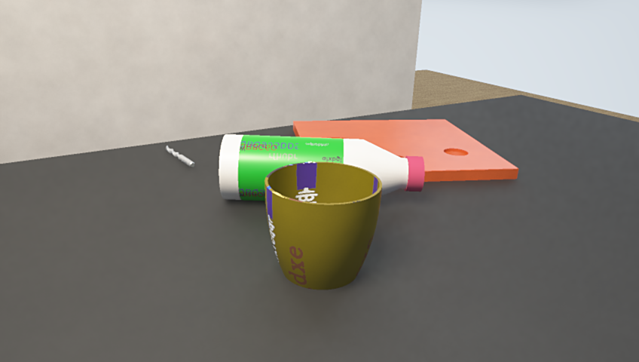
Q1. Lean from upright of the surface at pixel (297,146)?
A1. 63 degrees.

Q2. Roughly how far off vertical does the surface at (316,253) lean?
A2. 10 degrees.

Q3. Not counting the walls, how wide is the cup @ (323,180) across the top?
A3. 0.069 m.

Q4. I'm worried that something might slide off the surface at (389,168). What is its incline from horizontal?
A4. 61 degrees.

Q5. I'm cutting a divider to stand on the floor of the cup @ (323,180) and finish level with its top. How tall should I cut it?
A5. 0.057 m.

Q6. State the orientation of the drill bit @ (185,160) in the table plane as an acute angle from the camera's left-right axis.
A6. 52 degrees.

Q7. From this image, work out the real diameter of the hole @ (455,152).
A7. 0.026 m.

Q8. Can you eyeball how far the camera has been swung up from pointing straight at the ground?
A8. 69 degrees.

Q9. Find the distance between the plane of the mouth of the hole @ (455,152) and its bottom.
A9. 0.004 m.

